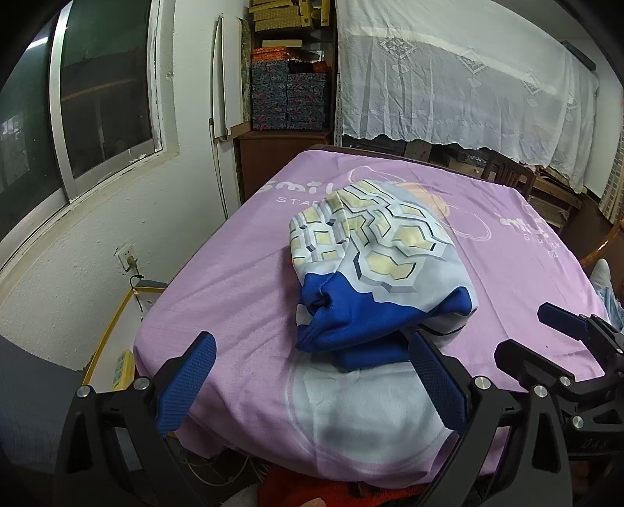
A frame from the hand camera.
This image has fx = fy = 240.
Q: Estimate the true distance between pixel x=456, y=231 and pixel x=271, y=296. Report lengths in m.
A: Approximately 0.365 m.
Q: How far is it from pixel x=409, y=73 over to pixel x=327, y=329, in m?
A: Approximately 1.392 m.
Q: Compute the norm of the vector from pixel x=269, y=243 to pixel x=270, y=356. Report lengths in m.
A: Approximately 0.169 m.
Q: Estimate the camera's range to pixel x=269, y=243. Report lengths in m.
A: Approximately 0.322 m.
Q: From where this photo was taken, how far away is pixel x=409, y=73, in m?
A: Approximately 0.890 m.
